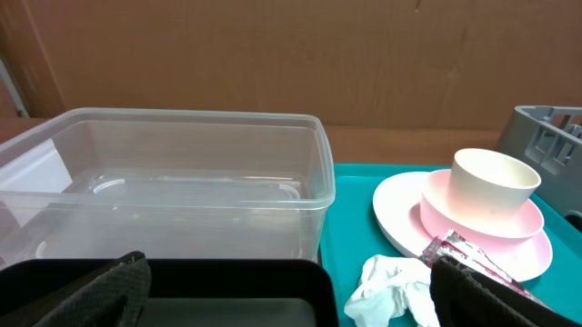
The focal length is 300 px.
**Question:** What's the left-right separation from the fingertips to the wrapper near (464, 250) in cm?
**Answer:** Right 14.3 centimeters

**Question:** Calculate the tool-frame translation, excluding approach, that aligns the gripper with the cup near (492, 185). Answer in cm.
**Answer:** Right 18.9 centimeters, down 6.7 centimeters

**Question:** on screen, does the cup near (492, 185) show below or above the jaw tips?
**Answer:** Above

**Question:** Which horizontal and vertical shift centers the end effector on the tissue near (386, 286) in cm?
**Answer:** Right 7.3 centimeters, down 11.1 centimeters

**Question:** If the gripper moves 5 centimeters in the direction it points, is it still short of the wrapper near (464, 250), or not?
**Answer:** Yes

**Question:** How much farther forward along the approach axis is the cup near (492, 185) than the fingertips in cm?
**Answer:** Around 16.9 centimeters

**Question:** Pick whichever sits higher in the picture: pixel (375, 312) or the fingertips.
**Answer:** The fingertips

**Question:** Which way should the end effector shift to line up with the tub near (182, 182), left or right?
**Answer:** Left

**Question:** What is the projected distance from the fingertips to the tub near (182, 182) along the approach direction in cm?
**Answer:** Around 28.9 centimeters

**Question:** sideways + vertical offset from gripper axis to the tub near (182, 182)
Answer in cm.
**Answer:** Left 15.3 centimeters, down 13.2 centimeters

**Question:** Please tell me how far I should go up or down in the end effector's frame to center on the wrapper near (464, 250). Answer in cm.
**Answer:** Down 9.8 centimeters

